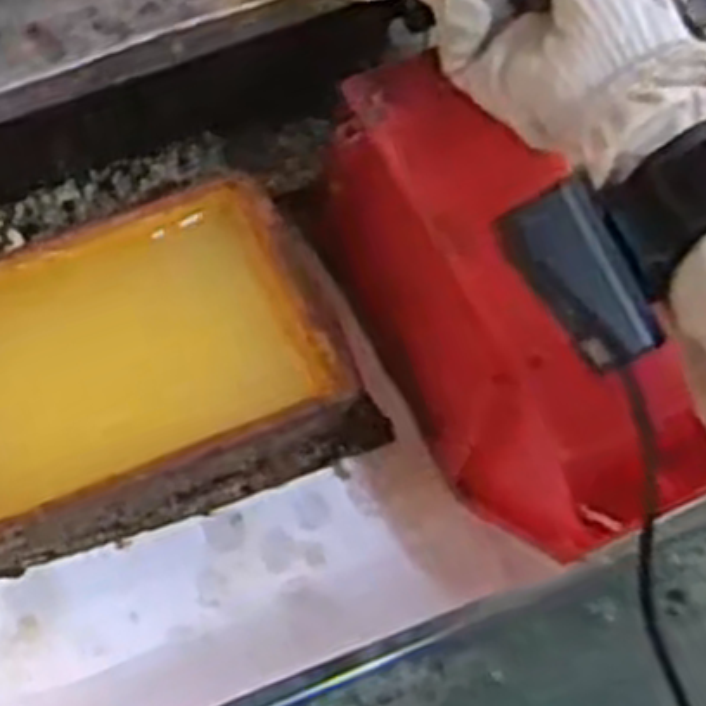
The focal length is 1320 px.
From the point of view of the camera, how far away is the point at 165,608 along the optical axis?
2.001 feet

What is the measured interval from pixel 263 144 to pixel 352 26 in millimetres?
78

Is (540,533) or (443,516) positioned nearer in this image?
(540,533)

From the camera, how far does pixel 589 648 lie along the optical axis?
1.498 metres

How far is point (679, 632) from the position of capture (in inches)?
58.82

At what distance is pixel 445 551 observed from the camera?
2.156 ft

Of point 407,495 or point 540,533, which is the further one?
point 407,495

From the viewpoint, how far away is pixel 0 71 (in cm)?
62.8

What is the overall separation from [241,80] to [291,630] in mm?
301

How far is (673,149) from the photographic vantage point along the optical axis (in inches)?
18.98

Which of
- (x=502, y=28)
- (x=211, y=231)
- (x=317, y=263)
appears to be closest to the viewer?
(x=502, y=28)

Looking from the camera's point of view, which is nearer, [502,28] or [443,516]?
[502,28]

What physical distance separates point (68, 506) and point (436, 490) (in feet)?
0.619

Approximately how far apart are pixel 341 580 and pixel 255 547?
4.4cm

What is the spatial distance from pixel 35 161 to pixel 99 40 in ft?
0.259

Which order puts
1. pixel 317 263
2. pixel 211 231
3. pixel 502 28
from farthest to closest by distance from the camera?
pixel 317 263
pixel 211 231
pixel 502 28

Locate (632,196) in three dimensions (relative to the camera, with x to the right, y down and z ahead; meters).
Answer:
(0.100, -0.057, 0.488)

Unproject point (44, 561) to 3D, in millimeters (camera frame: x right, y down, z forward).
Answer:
(-145, 98, 610)

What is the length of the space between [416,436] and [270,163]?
16.9cm

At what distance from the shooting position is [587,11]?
20.27 inches

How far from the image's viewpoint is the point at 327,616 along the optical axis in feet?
2.013

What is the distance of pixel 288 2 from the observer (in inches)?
25.79

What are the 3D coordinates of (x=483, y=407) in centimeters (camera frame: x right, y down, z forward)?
(5.7, 2.4, 58.6)
